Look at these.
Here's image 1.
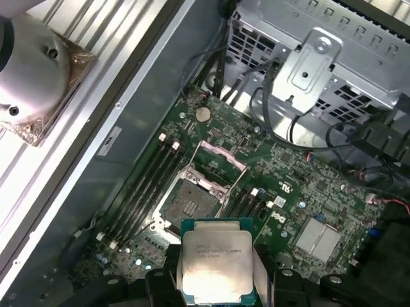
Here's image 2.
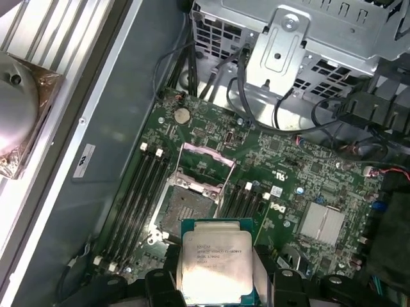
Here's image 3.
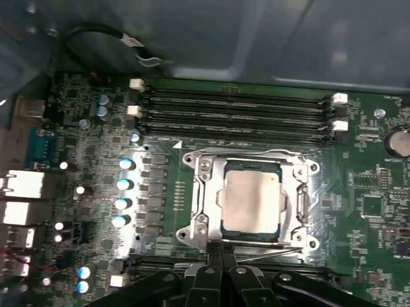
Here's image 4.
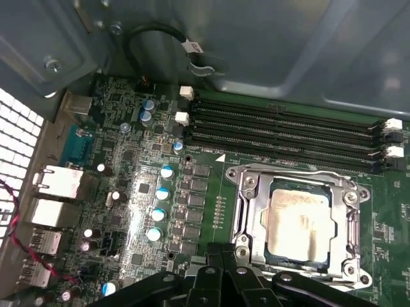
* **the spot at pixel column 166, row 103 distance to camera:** 19 cm
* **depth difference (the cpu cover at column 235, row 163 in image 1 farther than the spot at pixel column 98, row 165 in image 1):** 10 cm
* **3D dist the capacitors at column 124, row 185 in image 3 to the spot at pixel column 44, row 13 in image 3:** 11 cm
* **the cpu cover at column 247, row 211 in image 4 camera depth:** 17 cm
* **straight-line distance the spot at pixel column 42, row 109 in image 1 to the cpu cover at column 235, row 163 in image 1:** 27 cm
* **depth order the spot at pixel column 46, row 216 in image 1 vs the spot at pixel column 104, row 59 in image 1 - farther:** the spot at pixel column 104, row 59 in image 1
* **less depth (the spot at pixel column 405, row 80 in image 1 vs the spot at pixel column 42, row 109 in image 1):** the spot at pixel column 405, row 80 in image 1
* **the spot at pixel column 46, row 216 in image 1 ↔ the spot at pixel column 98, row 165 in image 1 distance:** 6 cm
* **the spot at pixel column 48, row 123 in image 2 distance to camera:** 35 cm
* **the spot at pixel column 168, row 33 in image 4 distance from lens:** 15 cm
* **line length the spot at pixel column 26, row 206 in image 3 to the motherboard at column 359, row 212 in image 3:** 23 cm
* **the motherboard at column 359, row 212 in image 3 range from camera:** 19 cm
